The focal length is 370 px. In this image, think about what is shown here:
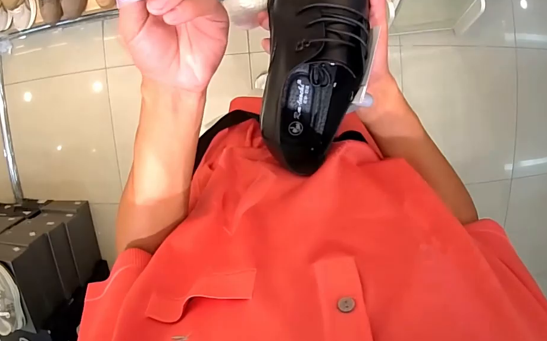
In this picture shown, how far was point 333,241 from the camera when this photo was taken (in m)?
0.281

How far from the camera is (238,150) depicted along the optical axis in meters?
0.416

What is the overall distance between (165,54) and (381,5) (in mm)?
216

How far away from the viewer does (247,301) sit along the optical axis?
9.43 inches

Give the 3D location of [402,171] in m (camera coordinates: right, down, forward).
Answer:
(0.129, 0.002, 0.351)

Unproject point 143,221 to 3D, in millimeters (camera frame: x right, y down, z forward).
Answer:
(-127, 52, 344)

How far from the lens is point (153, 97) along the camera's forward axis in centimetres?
28.8

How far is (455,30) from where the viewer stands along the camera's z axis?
4.331 ft

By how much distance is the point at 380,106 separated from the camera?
1.244 ft

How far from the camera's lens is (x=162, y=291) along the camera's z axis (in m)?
0.278

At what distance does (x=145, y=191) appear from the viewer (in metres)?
0.334

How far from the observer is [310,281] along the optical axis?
0.812 ft

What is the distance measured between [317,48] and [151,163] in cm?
17.9

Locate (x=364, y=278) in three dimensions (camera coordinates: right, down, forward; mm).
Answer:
(66, 77, 247)
